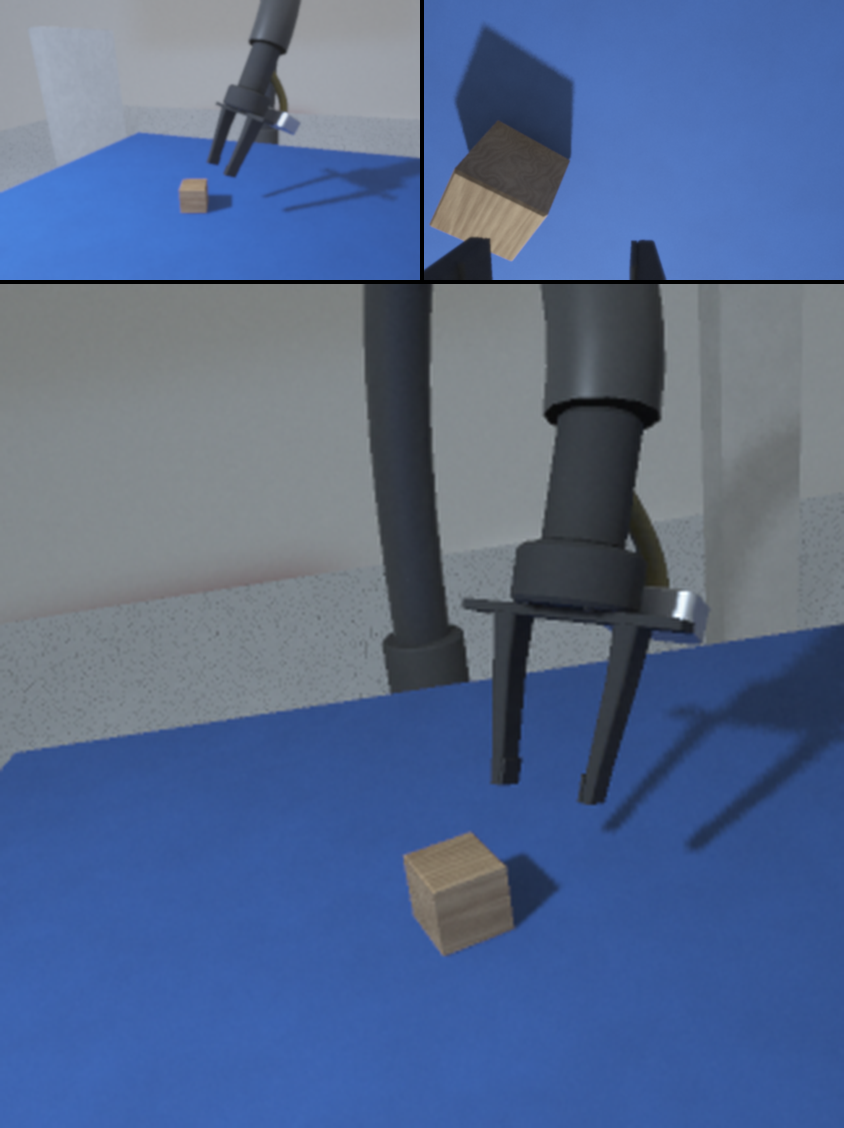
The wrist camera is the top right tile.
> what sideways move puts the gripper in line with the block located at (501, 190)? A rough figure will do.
Left by 0.04 meters.
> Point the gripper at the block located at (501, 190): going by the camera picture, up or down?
Up.
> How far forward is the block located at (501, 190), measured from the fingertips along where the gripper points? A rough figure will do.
0.04 meters.
